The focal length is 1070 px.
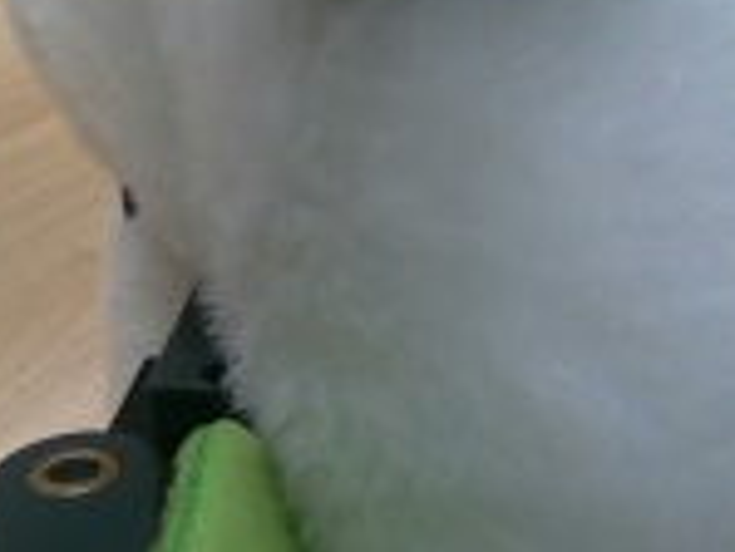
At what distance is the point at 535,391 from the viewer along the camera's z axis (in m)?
0.065

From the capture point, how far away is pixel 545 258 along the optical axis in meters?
0.065

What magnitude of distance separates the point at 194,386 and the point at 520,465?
3.0cm

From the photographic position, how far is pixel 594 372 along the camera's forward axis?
64mm

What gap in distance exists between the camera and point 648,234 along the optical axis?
6.9 centimetres

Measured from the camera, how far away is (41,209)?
1.002ft

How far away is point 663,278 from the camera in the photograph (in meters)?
0.065

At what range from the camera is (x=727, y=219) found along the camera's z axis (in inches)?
2.85

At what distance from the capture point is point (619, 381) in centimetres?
6.4

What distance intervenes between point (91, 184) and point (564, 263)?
27.3 cm

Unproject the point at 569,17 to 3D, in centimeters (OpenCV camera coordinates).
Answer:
(1.2, -1.5, 6.3)

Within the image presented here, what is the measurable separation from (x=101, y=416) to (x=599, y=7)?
217mm

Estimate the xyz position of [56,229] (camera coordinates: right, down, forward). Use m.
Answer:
(-0.086, -0.013, 0.302)

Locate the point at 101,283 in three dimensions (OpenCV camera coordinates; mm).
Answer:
(-71, 2, 293)

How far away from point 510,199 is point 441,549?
0.074 feet

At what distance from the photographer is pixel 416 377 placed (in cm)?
6.8
